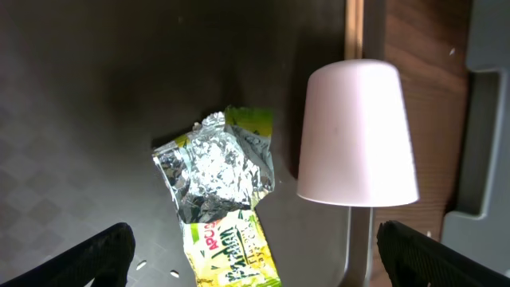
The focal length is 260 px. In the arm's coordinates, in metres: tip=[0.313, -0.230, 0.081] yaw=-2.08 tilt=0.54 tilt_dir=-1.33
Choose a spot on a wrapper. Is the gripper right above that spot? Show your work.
Wrapper: at (215, 163)
Spot straight below the gripper: (209, 188)
Gap right in the picture: about 0.004 m
Gap up in the picture: about 0.016 m
Picture right, in the arm's axes = (cos(yaw), sin(yaw)) = (cos(-2.08), sin(-2.08)) = (-0.487, -0.873)
Picture up, in the arm's axes = (-sin(yaw), cos(yaw)) = (0.873, -0.487)
Move = gap right * picture right + gap up * picture up = 0.004 * (-0.487, -0.873) + 0.016 * (0.873, -0.487) = (0.012, -0.011) m
New position = tip + move = (0.313, -0.230) + (0.012, -0.011) = (0.325, -0.241) m
Length of the move = sqrt(0.012^2 + (-0.011)^2) = 0.016 m
Lined up (within 0.02 m)? 0.016 < 0.02, so yes
